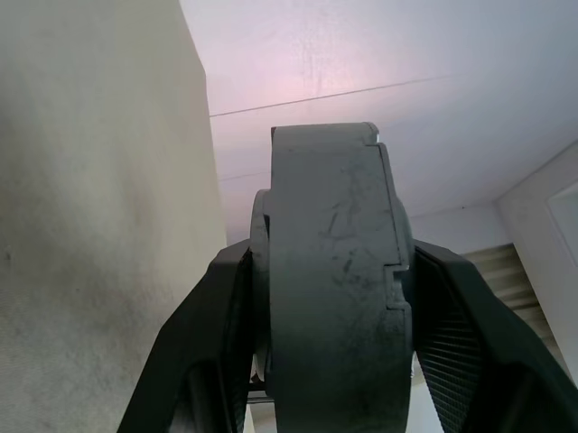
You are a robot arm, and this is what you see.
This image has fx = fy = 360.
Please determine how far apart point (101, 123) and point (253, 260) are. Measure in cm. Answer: 23.0 cm
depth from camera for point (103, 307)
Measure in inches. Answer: 8.2 in
